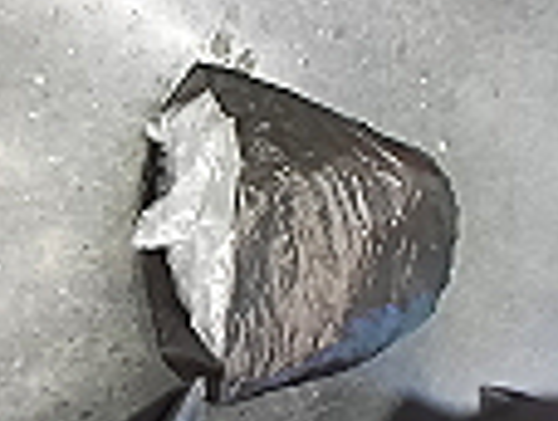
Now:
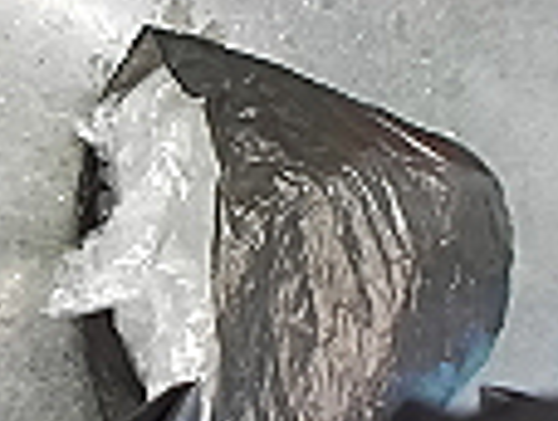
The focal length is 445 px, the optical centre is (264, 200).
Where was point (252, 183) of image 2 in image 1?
[261, 173]
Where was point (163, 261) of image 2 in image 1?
[203, 218]
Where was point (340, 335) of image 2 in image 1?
[313, 274]
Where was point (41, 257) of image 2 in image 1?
[116, 217]
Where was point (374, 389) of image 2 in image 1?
[334, 310]
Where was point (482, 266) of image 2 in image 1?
[426, 242]
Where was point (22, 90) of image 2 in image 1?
[109, 100]
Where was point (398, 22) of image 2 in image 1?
[400, 48]
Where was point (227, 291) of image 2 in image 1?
[242, 236]
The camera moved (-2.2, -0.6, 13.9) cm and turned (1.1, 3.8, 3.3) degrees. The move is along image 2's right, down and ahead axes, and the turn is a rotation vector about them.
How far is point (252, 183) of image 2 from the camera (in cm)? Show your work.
Same point in image 1: (261, 173)
Lens distortion: small
With the camera's turn undone = (261, 173) rotated by (-1.1, -3.8, -3.3) degrees = (230, 183)
Parallax in x = 230 - 252 = -22 px
Pixels from centre = 230 - 264 = -34 px
Depth = (focal length · move right - pixels from centre · move ahead) / parallax = (445 · (-2.2) - (-34) · 13.9) / (-22) = (-979 - (-472.6)) / (-22) = -506.4 / (-22) = 23.0 cm
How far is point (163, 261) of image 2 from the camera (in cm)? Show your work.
Same point in image 1: (203, 218)
Lens distortion: small
With the camera's turn undone = (203, 218) rotated by (-1.1, -3.8, -3.3) degrees = (174, 231)
Parallax in y = 231 - 261 = -30 px
Pixels from centre = 231 - 200 = 31 px
Depth = (focal length · move down - pixels from centre · move ahead) / parallax = (445 · (-0.6) - 31 · 13.9) / (-30) = (-267 - 430.9) / (-30) = -697.9 / (-30) = 23.3 cm
